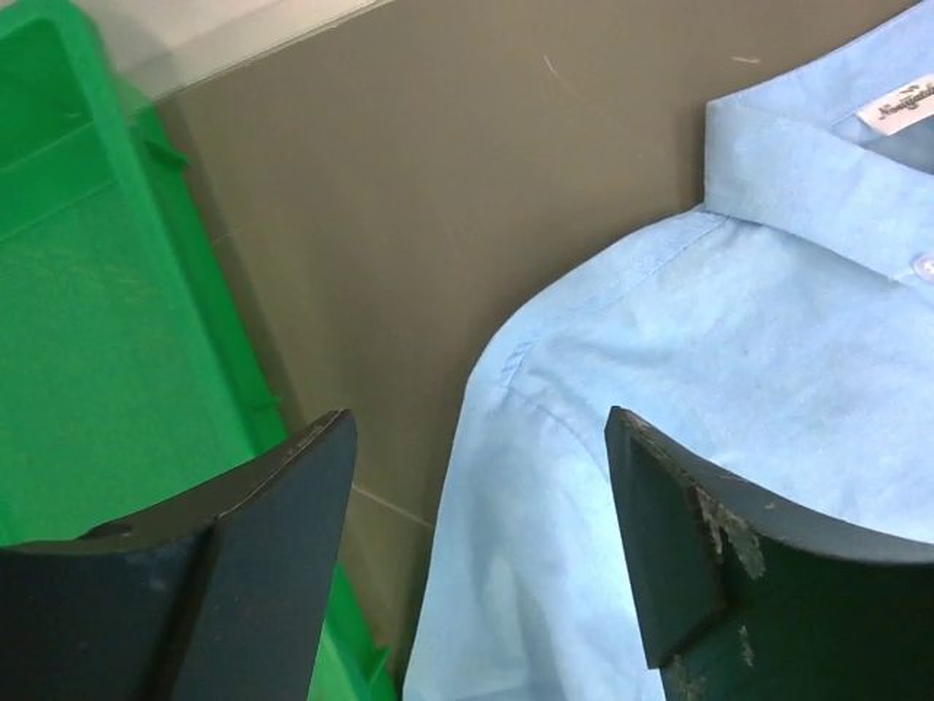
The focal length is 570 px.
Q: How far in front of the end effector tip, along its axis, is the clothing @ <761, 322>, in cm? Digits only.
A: 8.0
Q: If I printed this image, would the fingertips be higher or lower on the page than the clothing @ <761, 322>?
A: lower
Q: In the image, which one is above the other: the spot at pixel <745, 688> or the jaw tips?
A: the jaw tips
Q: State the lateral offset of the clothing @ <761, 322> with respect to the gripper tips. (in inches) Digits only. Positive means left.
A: -4.6
